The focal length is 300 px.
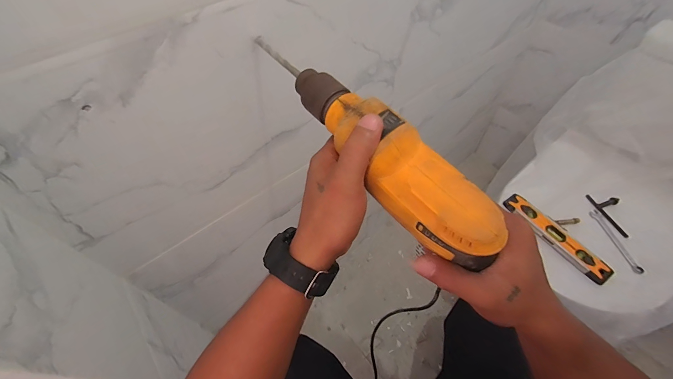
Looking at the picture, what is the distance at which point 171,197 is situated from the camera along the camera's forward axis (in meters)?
0.42

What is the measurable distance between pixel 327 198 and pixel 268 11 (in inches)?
9.53

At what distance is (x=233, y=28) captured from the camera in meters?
0.33

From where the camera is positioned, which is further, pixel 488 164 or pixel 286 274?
pixel 488 164

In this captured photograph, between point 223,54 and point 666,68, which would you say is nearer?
point 223,54

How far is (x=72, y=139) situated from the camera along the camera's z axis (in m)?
0.30

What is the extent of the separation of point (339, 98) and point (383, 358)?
848mm

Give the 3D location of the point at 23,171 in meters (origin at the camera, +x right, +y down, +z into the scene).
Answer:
(-0.296, -0.017, 0.287)

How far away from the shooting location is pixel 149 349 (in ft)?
1.30

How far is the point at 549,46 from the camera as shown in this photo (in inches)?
35.05

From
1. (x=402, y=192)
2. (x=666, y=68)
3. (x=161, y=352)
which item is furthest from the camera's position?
(x=666, y=68)

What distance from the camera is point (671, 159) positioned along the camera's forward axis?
2.097 ft

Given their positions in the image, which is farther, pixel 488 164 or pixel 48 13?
pixel 488 164

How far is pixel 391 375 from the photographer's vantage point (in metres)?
0.86

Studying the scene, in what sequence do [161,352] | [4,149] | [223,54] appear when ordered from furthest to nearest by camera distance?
[161,352]
[223,54]
[4,149]

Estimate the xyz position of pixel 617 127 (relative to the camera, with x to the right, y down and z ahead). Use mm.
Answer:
(630, -140, 682)

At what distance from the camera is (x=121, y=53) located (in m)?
0.28

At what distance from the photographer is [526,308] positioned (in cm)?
24.7

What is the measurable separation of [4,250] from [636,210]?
38.67 inches

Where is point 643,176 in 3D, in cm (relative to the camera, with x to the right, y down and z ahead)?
(67.2, -2.9, 66.5)

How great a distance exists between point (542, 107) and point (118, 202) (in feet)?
3.79

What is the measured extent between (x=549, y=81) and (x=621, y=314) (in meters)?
0.70

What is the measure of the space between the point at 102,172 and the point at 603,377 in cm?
55.9
